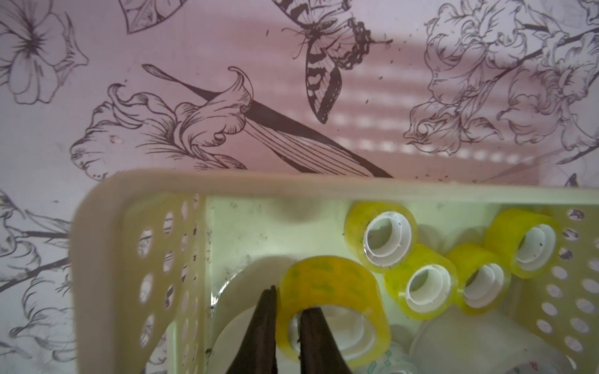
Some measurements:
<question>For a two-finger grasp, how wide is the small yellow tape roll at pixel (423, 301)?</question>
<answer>approx. 4.7 cm</answer>
